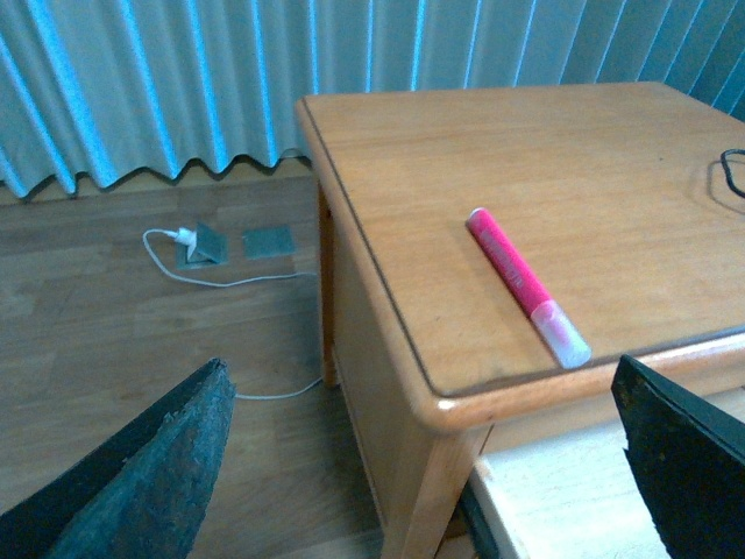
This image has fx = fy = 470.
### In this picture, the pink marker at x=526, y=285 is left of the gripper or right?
right

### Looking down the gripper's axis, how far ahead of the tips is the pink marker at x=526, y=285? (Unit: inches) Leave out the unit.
6.7

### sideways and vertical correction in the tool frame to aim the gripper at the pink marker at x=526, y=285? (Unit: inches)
right by 3.4 and down by 3.0

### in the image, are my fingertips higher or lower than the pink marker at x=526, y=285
lower

